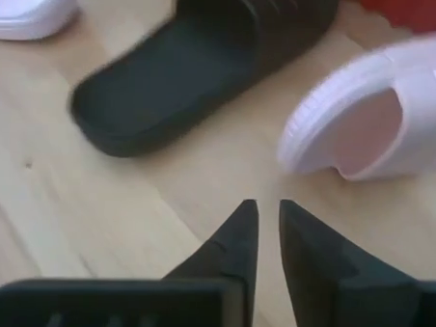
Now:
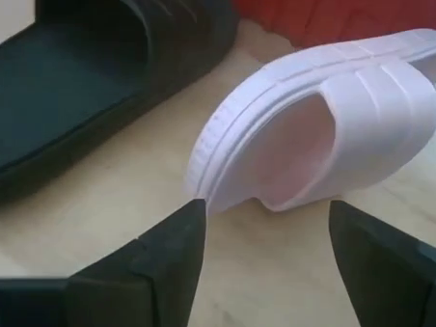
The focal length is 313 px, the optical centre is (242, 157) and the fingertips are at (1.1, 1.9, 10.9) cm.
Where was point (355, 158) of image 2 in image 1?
[418, 142]
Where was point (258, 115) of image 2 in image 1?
[337, 103]
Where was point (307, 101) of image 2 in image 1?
[382, 94]
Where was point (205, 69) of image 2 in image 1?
[304, 50]
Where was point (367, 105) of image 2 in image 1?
out of view
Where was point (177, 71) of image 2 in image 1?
[279, 54]
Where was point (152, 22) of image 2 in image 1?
[262, 16]
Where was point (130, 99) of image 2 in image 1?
[239, 78]
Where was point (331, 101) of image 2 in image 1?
[401, 96]
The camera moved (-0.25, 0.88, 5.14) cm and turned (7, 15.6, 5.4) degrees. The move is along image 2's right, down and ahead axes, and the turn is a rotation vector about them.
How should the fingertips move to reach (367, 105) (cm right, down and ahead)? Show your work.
Match in image 1: out of view, so can't triangulate
Depth by eye ≈ 13.9 cm
Right of the camera = (x - centre x) · depth / focal length = (367 - 242) · 13.9 / 313 = 5.6 cm
Down from the camera = (y - centre y) · depth / focal length = (105 - 157) · 13.9 / 313 = -2.3 cm
Offset = (right, down, depth) - fingertips = (5.6, -2.3, 13.9) - (1.1, 1.9, 10.9) = (4.5, -4.2, 3.0) cm
Between the fingers? no
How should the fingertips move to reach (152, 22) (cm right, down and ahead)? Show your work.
Match in image 1: (262, 16)
Lens distortion: small
Without the rotation = (262, 16) rotated by (-7, -15.6, -5.4) degrees = (165, 60)
Shift in y = 60 - 22 = 38 px
Pixels from centre = 60 - 157 = -97 px
Depth = (focal length · move down - pixels from centre · move ahead) / shift = (313 · 0.88 - (-97) · 5.14) / 38 = (275.44 - (-498.58)) / 38 = 774.02 / 38 = 20.4 cm
Right of the camera = (x - centre x) · depth / focal length = (152 - 242) · 20.4 / 313 = -5.9 cm
Down from the camera = (y - centre y) · depth / focal length = (22 - 157) · 20.4 / 313 = -8.8 cm
Offset = (right, down, depth) - fingertips = (-5.9, -8.8, 20.4) - (1.1, 1.9, 10.9) = (-7.0, -10.7, 9.5) cm
Between the fingers? no
